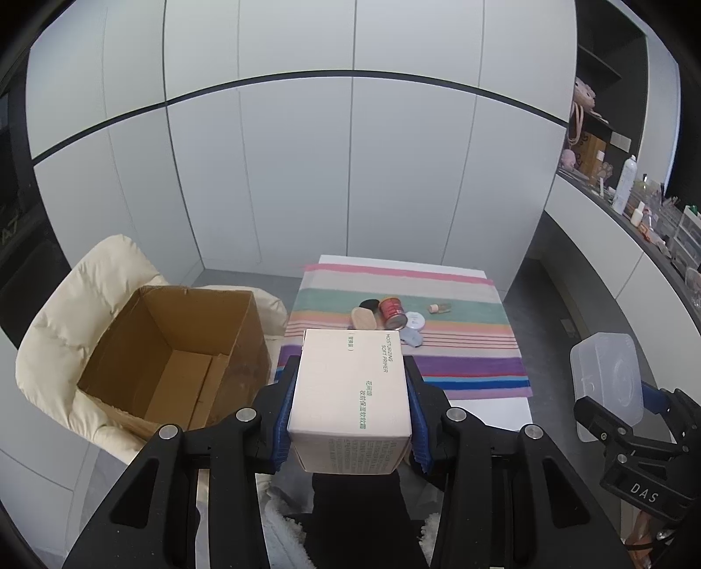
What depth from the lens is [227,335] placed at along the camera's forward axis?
542 mm

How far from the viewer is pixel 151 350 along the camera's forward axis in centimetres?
51.2

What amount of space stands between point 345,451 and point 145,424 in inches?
13.97

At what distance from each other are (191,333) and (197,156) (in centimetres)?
96.6

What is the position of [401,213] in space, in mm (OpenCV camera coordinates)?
(232, -365, 1125)

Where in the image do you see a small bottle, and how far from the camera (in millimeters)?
(439, 307), 694 millimeters

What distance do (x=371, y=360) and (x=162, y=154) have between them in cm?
141.5

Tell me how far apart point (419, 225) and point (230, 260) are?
3.444 feet

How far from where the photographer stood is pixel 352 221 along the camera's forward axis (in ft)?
3.900

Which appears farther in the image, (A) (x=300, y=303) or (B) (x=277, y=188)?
(B) (x=277, y=188)

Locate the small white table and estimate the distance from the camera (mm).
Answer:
(486, 401), 495 mm

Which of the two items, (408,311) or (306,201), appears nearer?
(408,311)

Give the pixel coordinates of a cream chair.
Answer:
[79,307]

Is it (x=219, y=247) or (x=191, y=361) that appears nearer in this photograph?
(x=191, y=361)

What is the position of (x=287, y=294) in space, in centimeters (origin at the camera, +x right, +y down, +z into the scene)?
(-31.9, -1.3, 138.4)

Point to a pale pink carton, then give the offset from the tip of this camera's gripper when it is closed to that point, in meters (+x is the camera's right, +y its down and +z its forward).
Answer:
(351,394), offset (0.001, -0.001, -0.041)

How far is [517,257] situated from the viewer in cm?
116.7

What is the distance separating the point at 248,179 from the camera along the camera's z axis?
109.6 centimetres

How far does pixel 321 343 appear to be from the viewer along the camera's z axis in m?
0.109

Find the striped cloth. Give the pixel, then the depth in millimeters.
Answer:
(460, 350), 594 millimeters

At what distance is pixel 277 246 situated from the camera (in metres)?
1.339

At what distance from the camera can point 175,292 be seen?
1.523ft

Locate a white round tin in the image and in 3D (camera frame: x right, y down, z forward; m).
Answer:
(415, 321), at (0.162, 0.059, 0.641)
